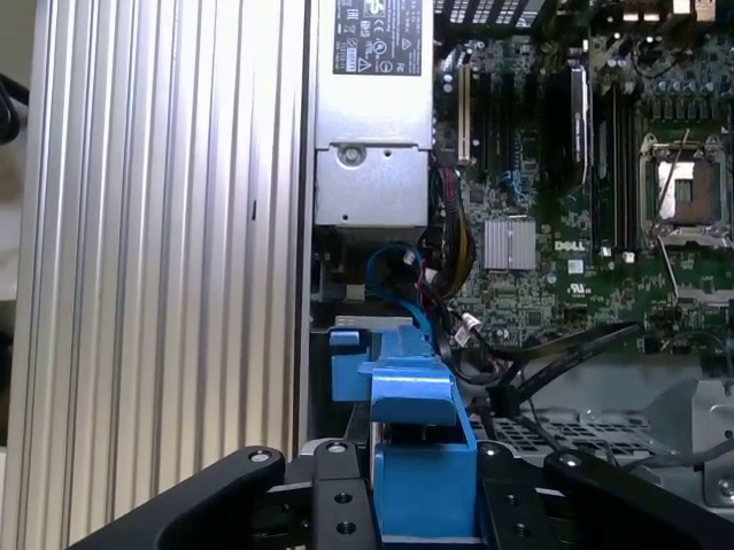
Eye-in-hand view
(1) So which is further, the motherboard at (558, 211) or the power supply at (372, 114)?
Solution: motherboard
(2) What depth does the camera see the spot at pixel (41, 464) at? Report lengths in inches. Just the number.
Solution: 16.1
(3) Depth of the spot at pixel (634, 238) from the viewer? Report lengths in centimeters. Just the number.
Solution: 38.3
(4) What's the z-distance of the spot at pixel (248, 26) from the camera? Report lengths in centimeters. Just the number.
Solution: 43.6
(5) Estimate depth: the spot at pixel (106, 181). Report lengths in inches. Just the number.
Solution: 16.7
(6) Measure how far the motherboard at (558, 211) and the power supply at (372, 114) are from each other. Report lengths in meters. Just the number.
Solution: 0.219
